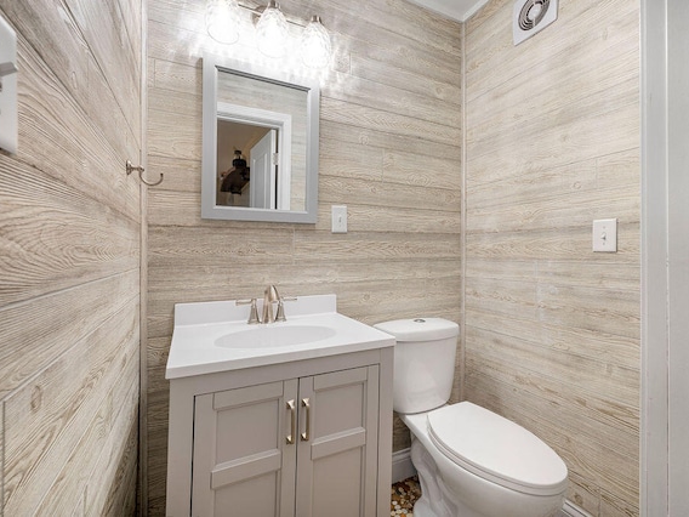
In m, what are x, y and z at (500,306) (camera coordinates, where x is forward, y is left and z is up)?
(1.63, -0.76, -0.23)

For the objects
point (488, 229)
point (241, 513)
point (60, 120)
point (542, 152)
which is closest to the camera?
point (60, 120)

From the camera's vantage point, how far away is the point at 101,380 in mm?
654

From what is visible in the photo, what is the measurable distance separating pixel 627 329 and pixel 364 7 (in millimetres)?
1747

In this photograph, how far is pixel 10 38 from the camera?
31cm

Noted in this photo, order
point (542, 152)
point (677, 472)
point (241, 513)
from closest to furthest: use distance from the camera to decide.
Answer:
1. point (677, 472)
2. point (241, 513)
3. point (542, 152)

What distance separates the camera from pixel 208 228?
1299 mm

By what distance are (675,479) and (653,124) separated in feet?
2.77

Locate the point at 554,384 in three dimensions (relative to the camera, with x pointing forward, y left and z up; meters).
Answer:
(1.38, -0.87, -0.52)

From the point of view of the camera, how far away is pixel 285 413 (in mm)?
976

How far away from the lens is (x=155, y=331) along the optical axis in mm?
1228

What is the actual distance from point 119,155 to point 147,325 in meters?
0.66

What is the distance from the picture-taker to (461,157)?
1854mm

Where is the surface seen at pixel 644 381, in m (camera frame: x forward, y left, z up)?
(0.84, -0.76, -0.31)

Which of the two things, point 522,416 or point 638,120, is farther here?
point 522,416

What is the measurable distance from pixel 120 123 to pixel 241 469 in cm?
94

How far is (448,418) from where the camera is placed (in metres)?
1.29

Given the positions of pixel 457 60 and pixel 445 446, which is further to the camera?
pixel 457 60

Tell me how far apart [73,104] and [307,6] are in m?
1.35

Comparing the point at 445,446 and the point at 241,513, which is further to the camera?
the point at 445,446

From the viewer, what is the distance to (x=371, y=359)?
1.10 m

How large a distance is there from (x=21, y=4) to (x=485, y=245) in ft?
5.70

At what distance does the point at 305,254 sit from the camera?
1.47 meters
